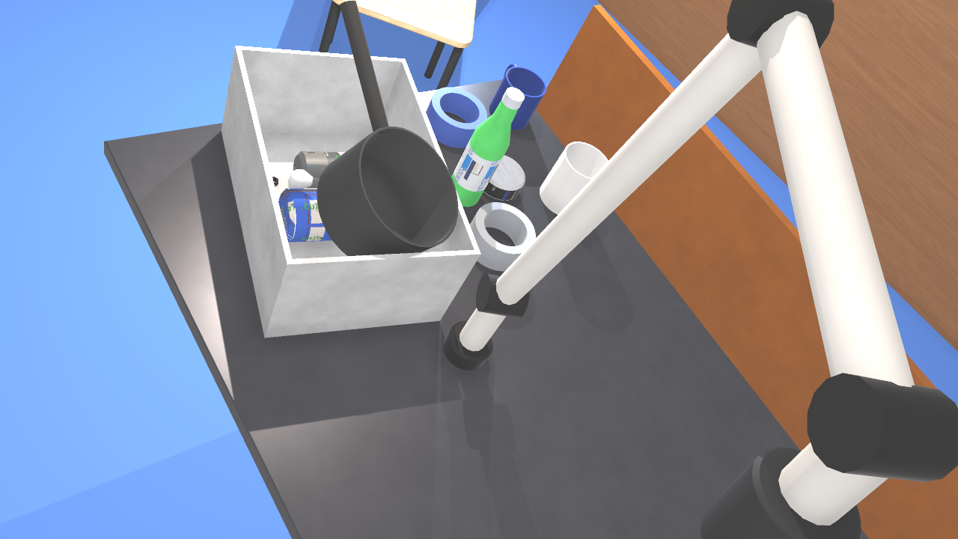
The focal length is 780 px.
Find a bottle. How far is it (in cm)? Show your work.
Position in the image: (486, 150)
Opposite edges: (471, 137), (504, 154)
Apparent size = sqrt((504 - 471)**2 + (154 - 137)**2) = 37 px
Real size ~ 5.9 cm
Depth = focal length * real size / apparent size = 780 * 5.9 / 37 = 124.4 cm
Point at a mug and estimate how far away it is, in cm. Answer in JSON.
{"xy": [527, 86], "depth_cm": 150.2}
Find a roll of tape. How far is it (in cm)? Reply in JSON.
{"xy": [507, 224], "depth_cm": 130.8}
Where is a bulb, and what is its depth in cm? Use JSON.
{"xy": [302, 179], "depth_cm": 112.4}
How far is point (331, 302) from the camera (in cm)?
101.7
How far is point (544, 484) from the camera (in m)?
1.065
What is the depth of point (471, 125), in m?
1.378
